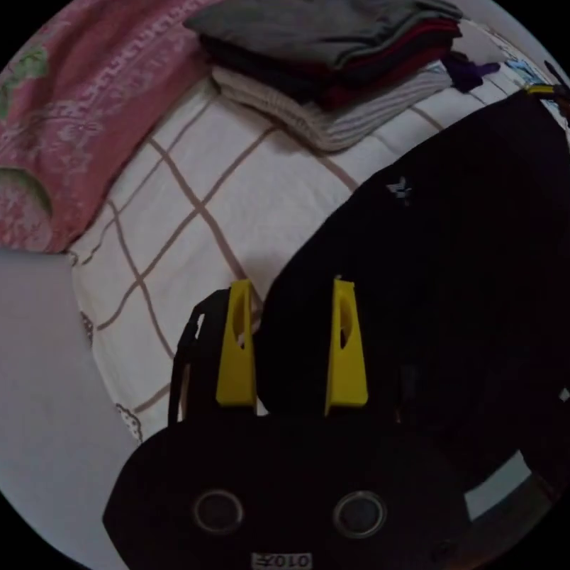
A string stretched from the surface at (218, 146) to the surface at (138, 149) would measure 225 millimetres.
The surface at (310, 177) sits 244 millimetres from the camera.
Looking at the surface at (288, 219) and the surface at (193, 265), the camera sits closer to the surface at (288, 219).
